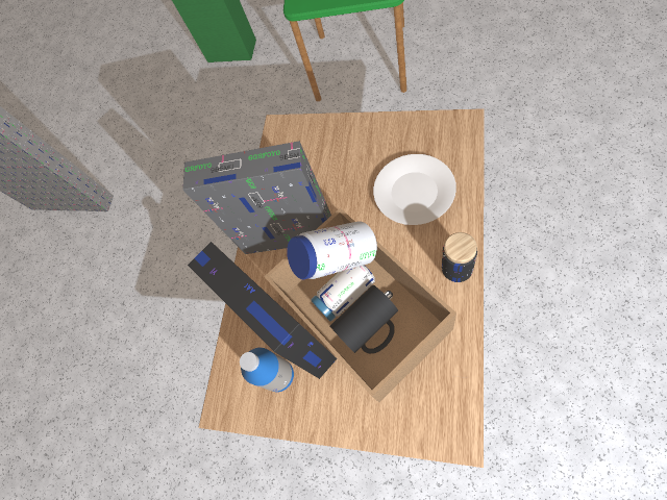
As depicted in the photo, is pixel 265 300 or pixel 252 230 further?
pixel 252 230

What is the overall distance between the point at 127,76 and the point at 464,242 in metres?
2.200

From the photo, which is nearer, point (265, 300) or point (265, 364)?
point (265, 300)

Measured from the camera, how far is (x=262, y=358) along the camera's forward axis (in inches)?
31.08

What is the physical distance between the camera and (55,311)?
1892 millimetres

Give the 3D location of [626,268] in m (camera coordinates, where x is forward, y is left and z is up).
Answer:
(1.524, -0.976, -0.061)

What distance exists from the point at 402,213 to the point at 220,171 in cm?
41.0

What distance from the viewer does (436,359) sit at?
0.871m

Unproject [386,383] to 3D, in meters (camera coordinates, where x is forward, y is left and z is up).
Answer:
(0.765, -0.088, -0.224)

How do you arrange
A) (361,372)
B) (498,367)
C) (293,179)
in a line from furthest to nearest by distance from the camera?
(498,367), (361,372), (293,179)

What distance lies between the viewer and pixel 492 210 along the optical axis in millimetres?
1694

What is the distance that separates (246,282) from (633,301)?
1360 millimetres

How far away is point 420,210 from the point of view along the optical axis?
994 mm

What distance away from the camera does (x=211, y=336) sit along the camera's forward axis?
1715mm

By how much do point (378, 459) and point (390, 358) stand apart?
718 millimetres

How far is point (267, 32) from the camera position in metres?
2.294

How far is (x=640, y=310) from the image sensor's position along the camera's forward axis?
146.5 centimetres

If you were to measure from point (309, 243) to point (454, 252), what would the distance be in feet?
0.875

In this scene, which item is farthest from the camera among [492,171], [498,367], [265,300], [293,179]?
[492,171]

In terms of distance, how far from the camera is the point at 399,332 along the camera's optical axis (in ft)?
2.958

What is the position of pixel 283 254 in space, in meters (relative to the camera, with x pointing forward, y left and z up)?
(1.021, 0.110, -0.010)

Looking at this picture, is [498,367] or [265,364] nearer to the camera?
[265,364]

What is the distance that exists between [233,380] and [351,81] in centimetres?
155.4
